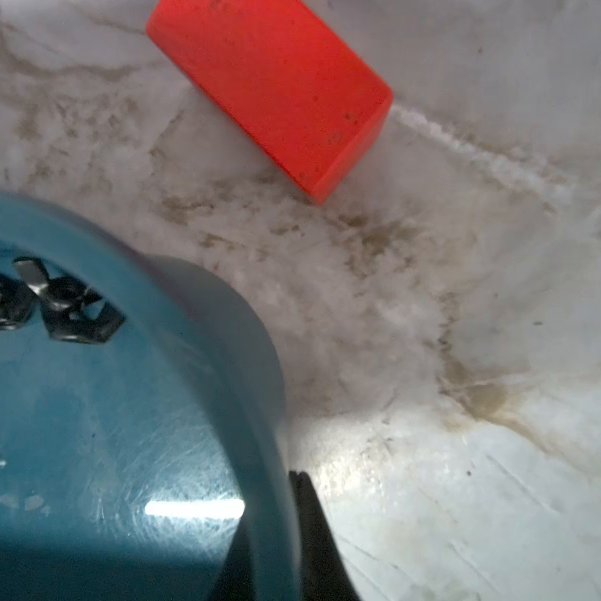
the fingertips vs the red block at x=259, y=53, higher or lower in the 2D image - Lower.
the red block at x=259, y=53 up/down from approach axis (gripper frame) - 10 centimeters up.
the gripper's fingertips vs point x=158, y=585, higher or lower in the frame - Higher.
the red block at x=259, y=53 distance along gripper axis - 3 centimeters.
